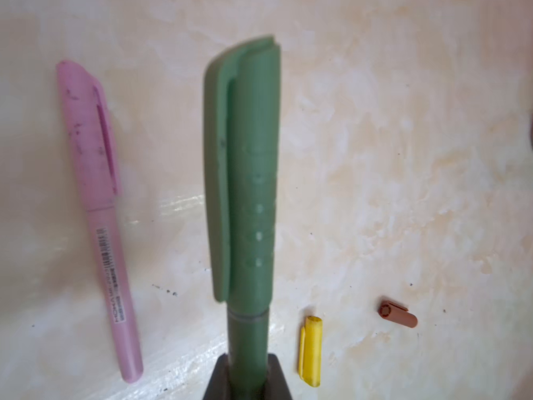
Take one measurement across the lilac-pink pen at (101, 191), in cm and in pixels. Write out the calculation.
Real size ≈ 13.7 cm
Opposite edges: (76, 63), (138, 378)
Apparent size = √((138 − 76)² + (378 − 63)²) = 321 px
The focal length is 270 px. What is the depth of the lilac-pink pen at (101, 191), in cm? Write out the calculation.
Depth = focal length × real size / apparent size = 270 × 13.7 / 321 = 11.5 cm
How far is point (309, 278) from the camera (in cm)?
18.7
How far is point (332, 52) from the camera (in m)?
0.188
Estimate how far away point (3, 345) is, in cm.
11.3
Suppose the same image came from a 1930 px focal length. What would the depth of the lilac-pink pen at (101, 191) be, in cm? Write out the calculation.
Depth = focal length × real size / apparent size = 1930 × 13.7 / 321 = 82.4 cm
